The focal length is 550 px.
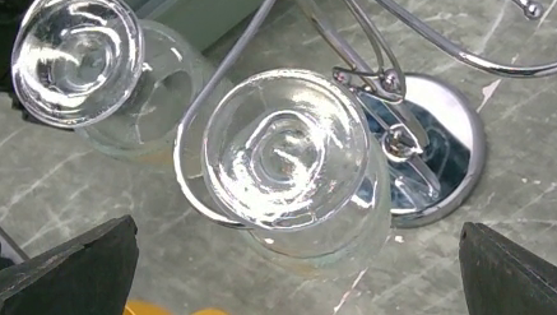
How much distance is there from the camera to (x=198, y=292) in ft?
1.803

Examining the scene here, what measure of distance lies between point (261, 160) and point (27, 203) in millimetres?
549

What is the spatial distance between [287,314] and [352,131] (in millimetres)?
366

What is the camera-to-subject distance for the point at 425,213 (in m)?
0.480

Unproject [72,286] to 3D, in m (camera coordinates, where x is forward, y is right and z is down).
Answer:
(0.114, -0.042, 0.026)

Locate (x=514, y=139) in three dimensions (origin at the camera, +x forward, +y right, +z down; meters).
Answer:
(0.486, 0.213, -0.016)

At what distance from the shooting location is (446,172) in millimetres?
482

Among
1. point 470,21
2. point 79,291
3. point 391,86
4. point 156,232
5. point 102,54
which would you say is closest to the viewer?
point 79,291

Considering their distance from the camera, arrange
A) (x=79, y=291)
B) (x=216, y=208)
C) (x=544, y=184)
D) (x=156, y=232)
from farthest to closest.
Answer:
1. (x=156, y=232)
2. (x=544, y=184)
3. (x=216, y=208)
4. (x=79, y=291)

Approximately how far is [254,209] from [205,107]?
52 mm

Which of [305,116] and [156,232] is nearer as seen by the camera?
[305,116]

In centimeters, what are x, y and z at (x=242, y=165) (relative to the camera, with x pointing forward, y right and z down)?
(18.8, -1.2, 0.3)

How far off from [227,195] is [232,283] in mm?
371

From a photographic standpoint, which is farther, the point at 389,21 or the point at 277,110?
the point at 389,21

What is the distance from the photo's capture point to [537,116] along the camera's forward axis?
19.07 inches

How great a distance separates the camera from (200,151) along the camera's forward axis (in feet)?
0.638

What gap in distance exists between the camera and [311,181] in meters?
0.180

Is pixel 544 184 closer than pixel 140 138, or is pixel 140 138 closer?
pixel 140 138

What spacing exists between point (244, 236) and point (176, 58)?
331 millimetres

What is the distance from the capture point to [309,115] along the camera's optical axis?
0.616 feet

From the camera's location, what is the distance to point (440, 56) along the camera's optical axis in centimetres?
53.3

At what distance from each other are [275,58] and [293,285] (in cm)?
24.0

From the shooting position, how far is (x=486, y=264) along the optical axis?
122mm
